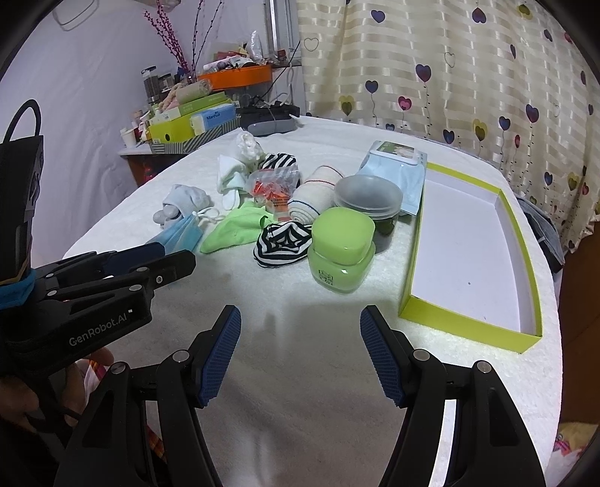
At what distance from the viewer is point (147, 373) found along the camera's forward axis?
0.210 feet

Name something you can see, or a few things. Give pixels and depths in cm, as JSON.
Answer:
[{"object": "green jar", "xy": [341, 254], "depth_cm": 16.9}, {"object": "empty lime-green box", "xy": [469, 254], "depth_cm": 21.9}, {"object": "grey-lidded dark jar", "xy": [369, 196], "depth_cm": 21.1}, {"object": "wet-wipe pack", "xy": [397, 169], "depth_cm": 24.4}, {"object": "orange snack packet", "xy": [276, 187], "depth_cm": 27.3}]

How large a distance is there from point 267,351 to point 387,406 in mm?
102

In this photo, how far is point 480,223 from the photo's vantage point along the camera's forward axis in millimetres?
258

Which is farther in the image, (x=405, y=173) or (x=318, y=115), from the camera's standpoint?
(x=318, y=115)

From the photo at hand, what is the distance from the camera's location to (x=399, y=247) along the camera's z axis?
0.781 ft

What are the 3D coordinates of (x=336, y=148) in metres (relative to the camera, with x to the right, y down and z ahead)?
(0.079, -0.213, 0.441)

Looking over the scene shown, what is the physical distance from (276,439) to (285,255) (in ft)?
0.52

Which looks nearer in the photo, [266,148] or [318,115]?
[266,148]

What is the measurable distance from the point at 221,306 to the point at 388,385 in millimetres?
166

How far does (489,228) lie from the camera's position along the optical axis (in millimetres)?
248

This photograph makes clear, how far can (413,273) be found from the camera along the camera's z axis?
17.2 cm

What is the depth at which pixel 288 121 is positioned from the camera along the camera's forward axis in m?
0.53

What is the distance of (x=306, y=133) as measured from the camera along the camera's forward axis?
20.59 inches

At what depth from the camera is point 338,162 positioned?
393 mm

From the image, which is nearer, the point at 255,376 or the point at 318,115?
the point at 255,376

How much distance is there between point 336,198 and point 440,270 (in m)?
0.13

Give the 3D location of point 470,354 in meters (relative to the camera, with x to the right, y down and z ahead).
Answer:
(0.148, 0.089, 0.144)
